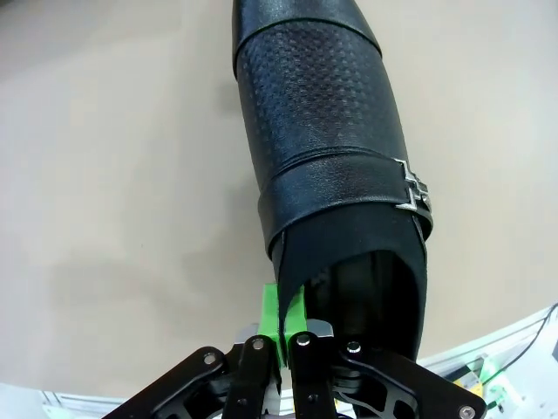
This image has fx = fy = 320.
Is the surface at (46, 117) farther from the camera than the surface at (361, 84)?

yep

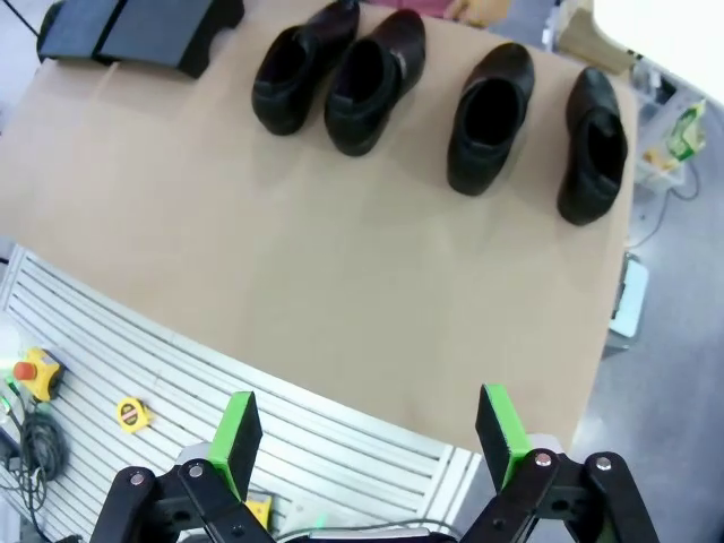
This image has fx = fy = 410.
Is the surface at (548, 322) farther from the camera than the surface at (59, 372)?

nope

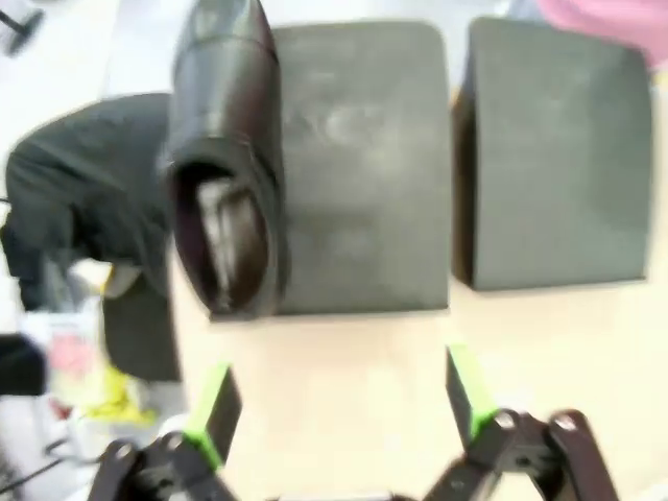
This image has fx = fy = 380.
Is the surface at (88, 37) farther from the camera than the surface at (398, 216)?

yep

